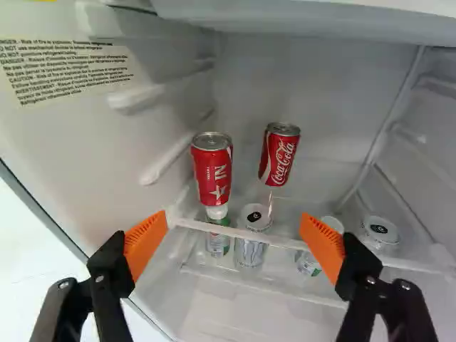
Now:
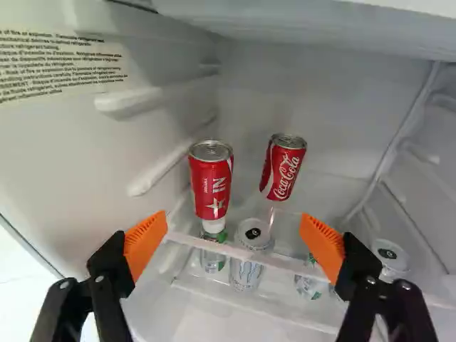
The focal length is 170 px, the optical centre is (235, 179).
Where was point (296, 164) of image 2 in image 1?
[291, 150]
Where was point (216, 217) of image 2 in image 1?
[219, 203]
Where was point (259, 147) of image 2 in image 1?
[256, 137]
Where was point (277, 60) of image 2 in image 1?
[270, 51]
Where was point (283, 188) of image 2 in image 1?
[280, 174]
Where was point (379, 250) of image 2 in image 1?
[371, 226]
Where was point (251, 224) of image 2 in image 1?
[251, 208]
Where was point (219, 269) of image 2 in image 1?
[224, 253]
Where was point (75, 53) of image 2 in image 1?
[89, 56]
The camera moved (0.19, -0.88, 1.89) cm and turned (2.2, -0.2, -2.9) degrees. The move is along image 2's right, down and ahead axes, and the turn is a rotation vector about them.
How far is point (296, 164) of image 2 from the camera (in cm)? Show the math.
Same point in image 1: (291, 150)
Lens distortion: small
Without the rotation = (291, 150) rotated by (-2.2, 0.2, 2.9) degrees = (293, 160)
Parallax in y = 160 − 164 = -4 px, too small to triangulate
Depth by eye ≈ 25.4 cm
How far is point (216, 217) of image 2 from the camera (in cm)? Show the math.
Same point in image 1: (219, 203)
Lens distortion: small
Without the rotation = (219, 203) rotated by (-2.2, 0.2, 2.9) degrees = (218, 209)
Parallax in y = 209 − 217 = -8 px, too small to triangulate
Depth by eye ≈ 24.8 cm
